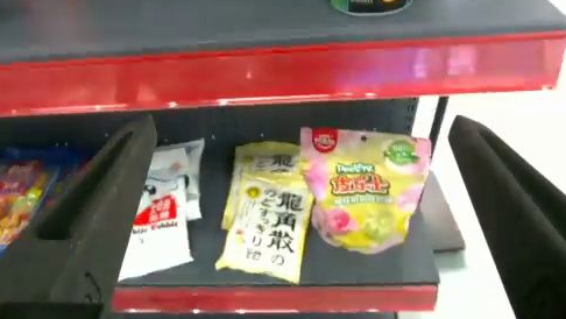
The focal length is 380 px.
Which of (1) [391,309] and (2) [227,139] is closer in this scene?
(1) [391,309]

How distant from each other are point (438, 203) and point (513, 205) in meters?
1.210

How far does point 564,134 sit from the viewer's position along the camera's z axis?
136.9 centimetres

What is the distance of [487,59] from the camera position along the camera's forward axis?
260mm

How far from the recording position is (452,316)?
3.310 ft

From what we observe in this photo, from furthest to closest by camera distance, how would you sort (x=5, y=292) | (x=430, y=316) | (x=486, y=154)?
(x=430, y=316) → (x=486, y=154) → (x=5, y=292)

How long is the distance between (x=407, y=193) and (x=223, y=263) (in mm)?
299

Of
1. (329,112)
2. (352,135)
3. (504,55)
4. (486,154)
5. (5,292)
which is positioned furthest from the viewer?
(329,112)

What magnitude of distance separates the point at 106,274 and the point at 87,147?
2.597ft

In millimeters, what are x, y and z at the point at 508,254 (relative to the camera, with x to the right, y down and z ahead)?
(55, 23, 96)

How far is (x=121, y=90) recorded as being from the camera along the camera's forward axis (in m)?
0.279

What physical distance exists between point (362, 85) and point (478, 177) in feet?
0.561

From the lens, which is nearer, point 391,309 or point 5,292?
point 5,292

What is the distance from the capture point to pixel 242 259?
0.603 metres

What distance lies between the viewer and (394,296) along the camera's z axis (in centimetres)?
59.0

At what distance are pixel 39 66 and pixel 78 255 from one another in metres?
0.260

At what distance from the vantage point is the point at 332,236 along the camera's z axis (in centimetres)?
60.7

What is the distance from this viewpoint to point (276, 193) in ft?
2.203

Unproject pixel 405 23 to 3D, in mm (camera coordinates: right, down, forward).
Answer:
(86, -94, 263)

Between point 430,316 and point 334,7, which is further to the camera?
point 430,316

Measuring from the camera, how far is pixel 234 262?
1.977 ft

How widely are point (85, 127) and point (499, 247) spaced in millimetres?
796

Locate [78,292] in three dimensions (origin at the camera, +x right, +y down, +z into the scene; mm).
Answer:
(-41, 27, 77)
